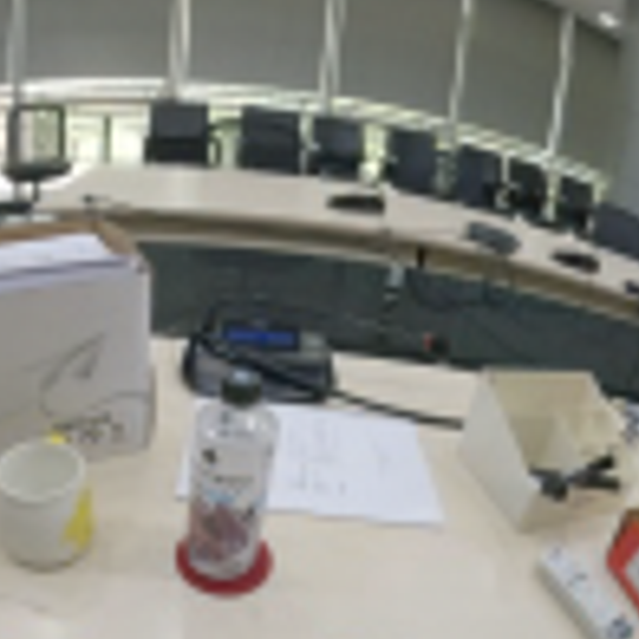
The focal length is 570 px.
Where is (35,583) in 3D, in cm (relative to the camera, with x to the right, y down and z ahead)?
(-24.4, 22.3, 41.0)

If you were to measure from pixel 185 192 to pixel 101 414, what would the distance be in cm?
164.9

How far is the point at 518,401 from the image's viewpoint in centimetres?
72.5

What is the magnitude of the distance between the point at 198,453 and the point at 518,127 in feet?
20.380

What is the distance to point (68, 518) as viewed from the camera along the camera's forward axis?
0.423 meters

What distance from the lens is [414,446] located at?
72.2 cm

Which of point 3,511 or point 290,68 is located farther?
point 290,68

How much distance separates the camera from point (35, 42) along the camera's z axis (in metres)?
4.108

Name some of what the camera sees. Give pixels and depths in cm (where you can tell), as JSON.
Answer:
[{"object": "clear bottle", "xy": [231, 472]}, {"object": "small yellowish cup", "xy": [48, 505], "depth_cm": 40.6}]

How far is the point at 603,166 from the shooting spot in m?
6.150

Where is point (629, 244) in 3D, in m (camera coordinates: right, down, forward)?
(2.087, -0.625, 3.380)

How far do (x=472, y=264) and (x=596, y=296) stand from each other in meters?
0.550

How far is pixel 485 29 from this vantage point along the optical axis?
17.034ft

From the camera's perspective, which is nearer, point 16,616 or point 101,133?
point 16,616

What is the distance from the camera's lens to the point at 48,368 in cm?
50.2

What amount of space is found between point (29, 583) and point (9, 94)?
16.381 feet

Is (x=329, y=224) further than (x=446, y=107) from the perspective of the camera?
No

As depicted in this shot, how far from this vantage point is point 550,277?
1.994 meters
